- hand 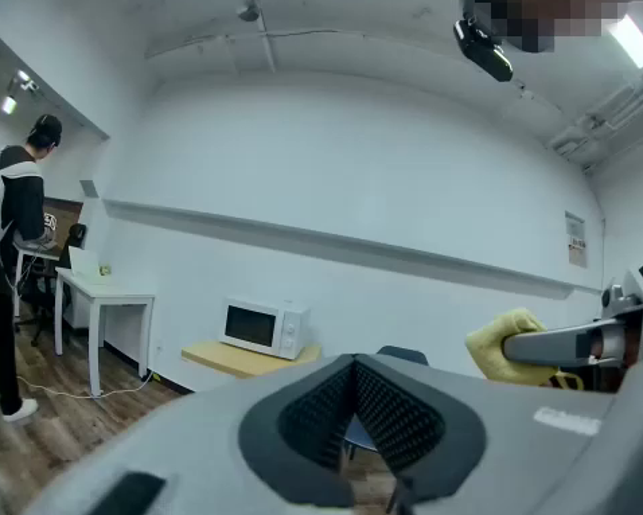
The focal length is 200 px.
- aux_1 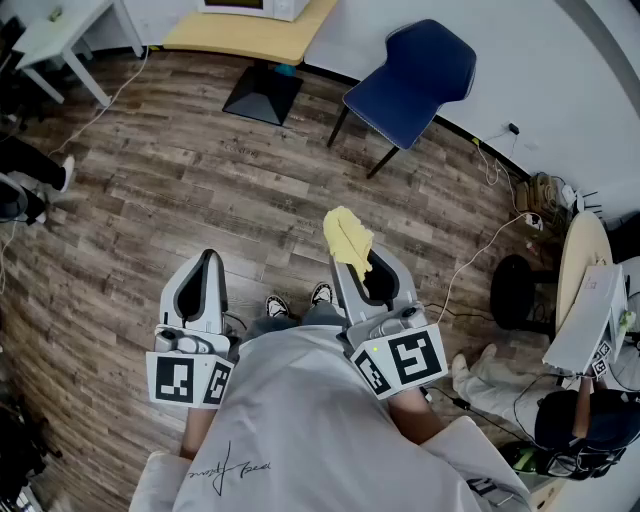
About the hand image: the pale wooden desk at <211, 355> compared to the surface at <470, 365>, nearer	pale wooden desk at <211, 355>
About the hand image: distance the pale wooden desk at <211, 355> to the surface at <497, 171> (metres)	2.69
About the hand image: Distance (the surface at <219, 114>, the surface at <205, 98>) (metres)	0.48
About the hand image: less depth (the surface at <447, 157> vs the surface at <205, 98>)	surface at <447, 157>
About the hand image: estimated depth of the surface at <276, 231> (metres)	1.62
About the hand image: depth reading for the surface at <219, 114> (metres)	1.82
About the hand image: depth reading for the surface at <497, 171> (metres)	1.49
